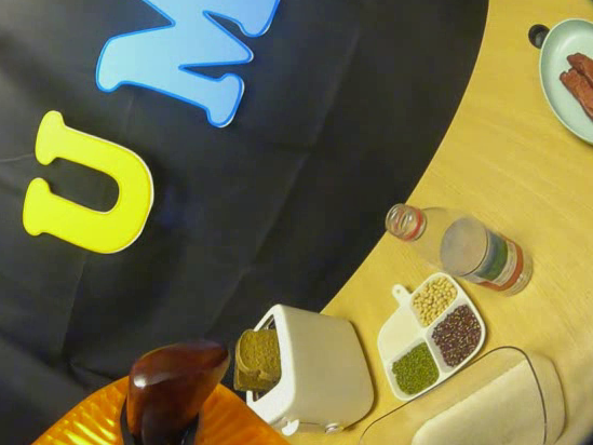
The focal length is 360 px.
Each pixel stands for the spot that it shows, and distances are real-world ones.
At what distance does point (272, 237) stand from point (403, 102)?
0.417 meters

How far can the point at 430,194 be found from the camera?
580mm

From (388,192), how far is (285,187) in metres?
0.218

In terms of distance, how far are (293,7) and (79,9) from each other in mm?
434

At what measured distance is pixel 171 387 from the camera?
81mm

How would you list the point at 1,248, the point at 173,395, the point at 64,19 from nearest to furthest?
1. the point at 173,395
2. the point at 64,19
3. the point at 1,248

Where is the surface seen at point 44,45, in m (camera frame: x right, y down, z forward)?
(-0.484, -0.448, 0.509)

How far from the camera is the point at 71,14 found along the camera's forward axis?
49.0 cm

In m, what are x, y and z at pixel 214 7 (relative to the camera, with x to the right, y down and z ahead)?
(-0.105, -0.455, 0.527)

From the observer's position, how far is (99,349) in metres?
0.786

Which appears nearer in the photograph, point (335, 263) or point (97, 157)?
point (97, 157)

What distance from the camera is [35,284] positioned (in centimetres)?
70.1

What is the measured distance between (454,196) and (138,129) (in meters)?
0.599

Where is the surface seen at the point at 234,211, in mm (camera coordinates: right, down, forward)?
(-126, -26, 711)

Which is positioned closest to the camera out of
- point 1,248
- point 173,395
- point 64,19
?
point 173,395

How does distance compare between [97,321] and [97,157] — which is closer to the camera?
[97,157]

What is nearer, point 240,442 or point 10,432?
point 240,442

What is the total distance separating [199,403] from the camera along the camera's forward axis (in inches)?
3.51

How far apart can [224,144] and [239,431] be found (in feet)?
2.048

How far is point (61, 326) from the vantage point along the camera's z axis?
29.26 inches

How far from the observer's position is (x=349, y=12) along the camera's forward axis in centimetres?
54.7

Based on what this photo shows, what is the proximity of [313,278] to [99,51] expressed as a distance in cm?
71.2

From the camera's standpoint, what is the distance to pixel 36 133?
0.585 m
